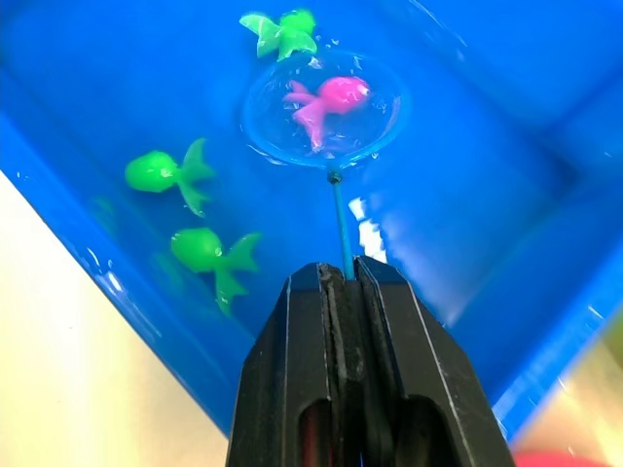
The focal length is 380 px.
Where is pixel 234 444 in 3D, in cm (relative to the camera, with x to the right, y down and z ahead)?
(-1.1, 3.0, 5.4)

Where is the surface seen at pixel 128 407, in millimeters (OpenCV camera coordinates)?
(-80, 77, 163)

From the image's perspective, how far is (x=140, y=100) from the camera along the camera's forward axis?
184 millimetres

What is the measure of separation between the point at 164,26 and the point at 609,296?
222 millimetres

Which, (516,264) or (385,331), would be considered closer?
(385,331)

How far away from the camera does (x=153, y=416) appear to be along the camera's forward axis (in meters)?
0.16

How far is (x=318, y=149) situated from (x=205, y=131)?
55 mm

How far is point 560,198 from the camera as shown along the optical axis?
0.565 ft

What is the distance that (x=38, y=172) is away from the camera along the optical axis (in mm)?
111

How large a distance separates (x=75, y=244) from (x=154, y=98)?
10.7 centimetres

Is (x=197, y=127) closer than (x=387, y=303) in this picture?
No

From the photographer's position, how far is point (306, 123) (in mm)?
160

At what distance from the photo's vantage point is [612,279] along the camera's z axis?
10.3 cm

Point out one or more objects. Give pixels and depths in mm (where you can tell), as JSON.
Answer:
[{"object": "small net", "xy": [339, 219]}, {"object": "pink fish", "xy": [327, 102], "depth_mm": 163}]

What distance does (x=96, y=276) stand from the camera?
10.1 centimetres

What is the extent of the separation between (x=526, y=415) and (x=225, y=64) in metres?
0.18

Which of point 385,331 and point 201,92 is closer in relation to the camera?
point 385,331

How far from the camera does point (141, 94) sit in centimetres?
18.6
